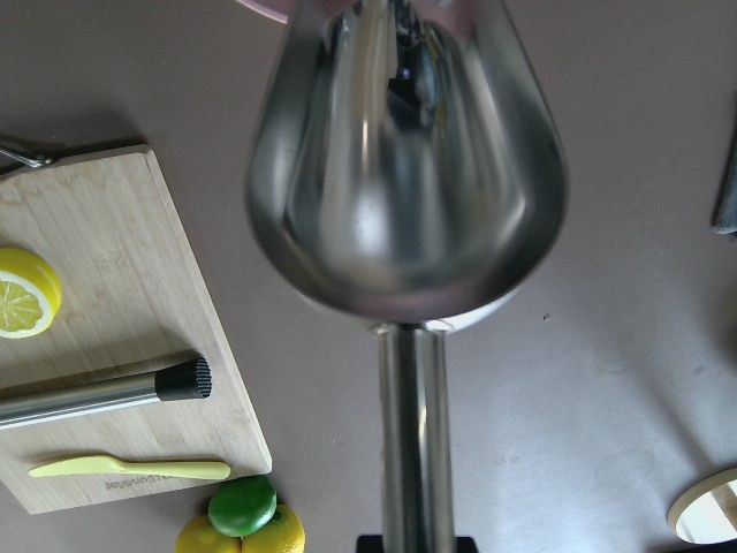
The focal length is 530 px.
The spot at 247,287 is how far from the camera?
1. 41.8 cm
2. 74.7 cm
1

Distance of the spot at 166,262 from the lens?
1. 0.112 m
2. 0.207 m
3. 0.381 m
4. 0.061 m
3

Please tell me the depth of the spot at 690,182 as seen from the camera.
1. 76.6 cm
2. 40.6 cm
2

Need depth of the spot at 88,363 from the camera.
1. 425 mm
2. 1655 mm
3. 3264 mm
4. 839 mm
1

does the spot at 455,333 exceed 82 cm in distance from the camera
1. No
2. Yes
1

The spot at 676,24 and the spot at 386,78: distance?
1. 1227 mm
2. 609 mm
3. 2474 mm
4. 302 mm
4

